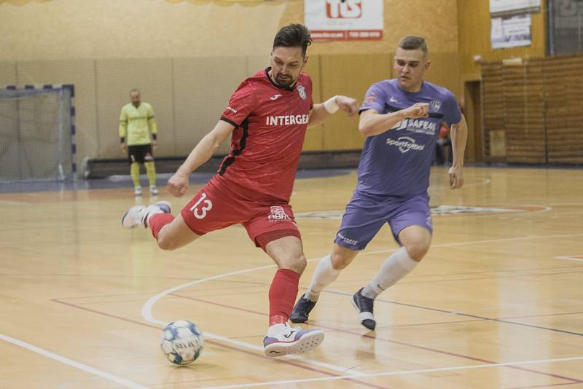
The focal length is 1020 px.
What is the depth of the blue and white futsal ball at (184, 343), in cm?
569.1
